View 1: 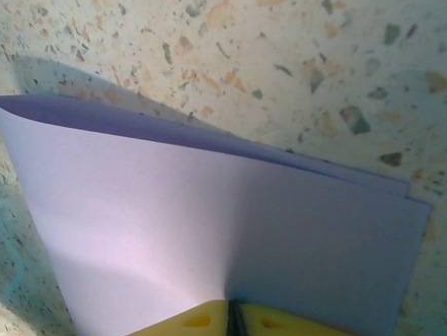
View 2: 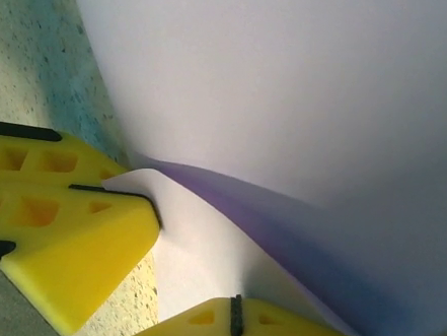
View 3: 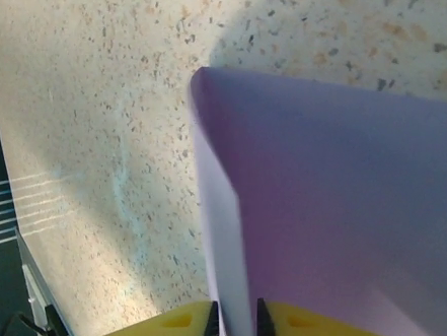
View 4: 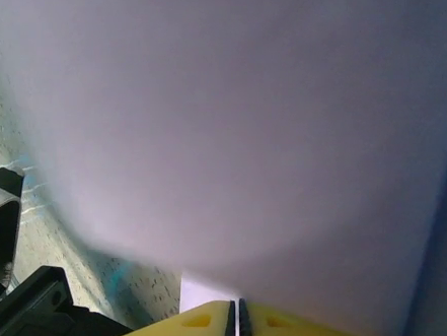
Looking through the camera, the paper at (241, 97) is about 7.5 cm away.
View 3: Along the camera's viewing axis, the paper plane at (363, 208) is 9.4 cm out.
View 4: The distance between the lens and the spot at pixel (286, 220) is 7.6 cm.
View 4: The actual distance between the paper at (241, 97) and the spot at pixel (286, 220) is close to 2.5 cm.
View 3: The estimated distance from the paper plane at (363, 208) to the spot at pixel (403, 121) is 2.3 cm.
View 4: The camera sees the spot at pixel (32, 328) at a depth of 14.3 cm.
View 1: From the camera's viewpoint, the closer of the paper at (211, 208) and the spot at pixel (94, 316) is the paper at (211, 208).
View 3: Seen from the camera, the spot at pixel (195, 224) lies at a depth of 16.7 cm.
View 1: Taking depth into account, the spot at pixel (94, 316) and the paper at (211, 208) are 7.7 cm apart.
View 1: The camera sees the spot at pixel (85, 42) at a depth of 8.4 cm.
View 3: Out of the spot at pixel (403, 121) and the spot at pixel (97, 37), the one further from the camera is the spot at pixel (97, 37).
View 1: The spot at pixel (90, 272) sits 11.6 cm from the camera.
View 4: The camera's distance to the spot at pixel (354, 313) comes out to 7.0 cm.
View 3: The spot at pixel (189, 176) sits 16.2 cm from the camera.
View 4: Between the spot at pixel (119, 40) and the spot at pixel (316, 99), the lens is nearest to the spot at pixel (316, 99).
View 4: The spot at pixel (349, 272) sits 6.8 cm from the camera.
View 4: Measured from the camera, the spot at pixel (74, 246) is 21.4 cm away.
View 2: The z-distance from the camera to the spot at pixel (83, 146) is 12.1 cm.
